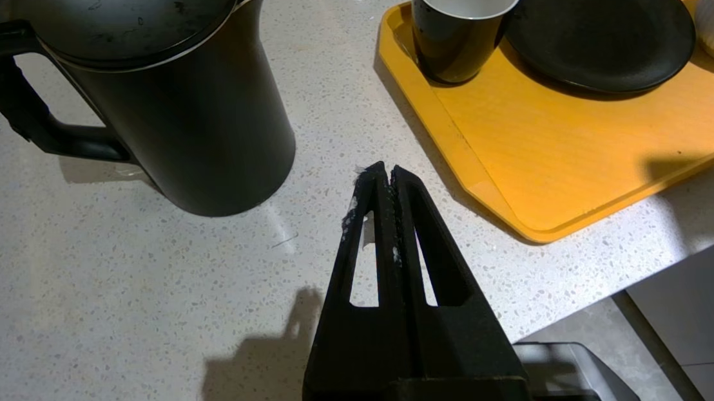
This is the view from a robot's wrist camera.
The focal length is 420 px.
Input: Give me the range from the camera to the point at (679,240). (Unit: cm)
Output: approximately 35.4 centimeters
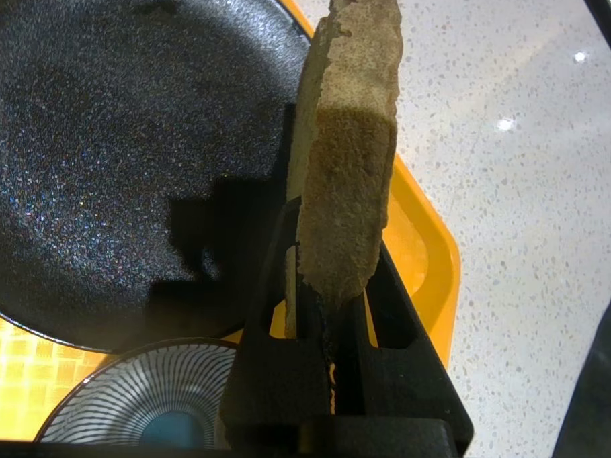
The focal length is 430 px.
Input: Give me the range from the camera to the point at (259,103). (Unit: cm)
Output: approximately 22.2 centimeters
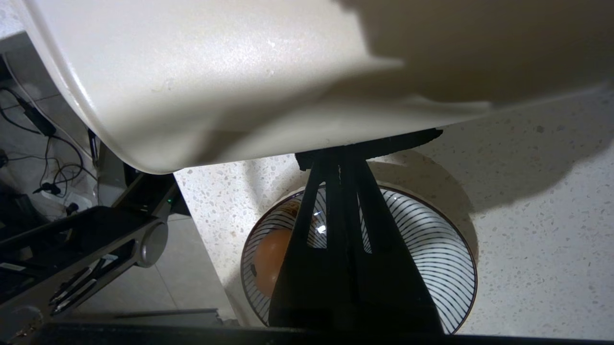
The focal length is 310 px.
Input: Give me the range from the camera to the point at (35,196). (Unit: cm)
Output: approximately 123.5 centimeters
